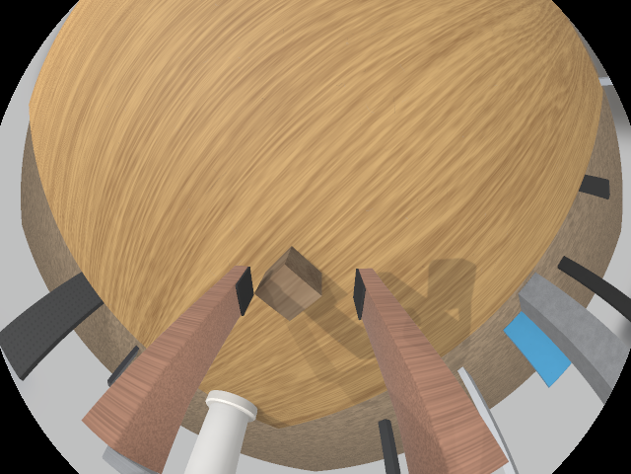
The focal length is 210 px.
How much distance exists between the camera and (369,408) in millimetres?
1384

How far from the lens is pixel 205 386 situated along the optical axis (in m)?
0.25

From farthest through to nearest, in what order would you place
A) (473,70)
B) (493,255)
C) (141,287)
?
(141,287), (493,255), (473,70)

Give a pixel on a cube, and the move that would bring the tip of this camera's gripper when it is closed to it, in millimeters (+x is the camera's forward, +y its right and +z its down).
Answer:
(290, 284), offset (4, -8, 2)

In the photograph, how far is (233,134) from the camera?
138 millimetres

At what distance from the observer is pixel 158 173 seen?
0.483ft

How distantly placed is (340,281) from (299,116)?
0.447 feet

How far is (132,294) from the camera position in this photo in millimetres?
195

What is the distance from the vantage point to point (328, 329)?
0.19 meters

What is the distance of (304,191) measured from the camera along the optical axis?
0.15m

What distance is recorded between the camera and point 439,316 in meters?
0.18

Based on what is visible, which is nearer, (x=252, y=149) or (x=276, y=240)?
(x=252, y=149)

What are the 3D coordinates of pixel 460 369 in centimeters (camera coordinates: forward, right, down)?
(120.6, 123.4, 112.5)

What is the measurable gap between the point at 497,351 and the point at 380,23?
2.31m

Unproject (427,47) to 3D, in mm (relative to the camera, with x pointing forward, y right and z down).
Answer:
(106, 95, -161)

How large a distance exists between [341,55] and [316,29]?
0.04m

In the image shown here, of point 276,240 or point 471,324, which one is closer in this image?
point 276,240

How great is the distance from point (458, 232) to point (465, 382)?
1.85m
